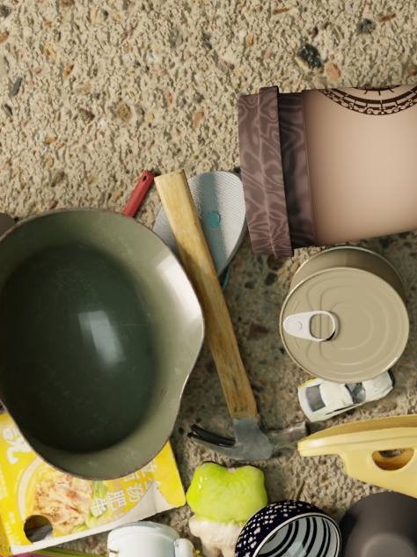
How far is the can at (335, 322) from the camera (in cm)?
83.1
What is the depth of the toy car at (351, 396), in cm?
87.7
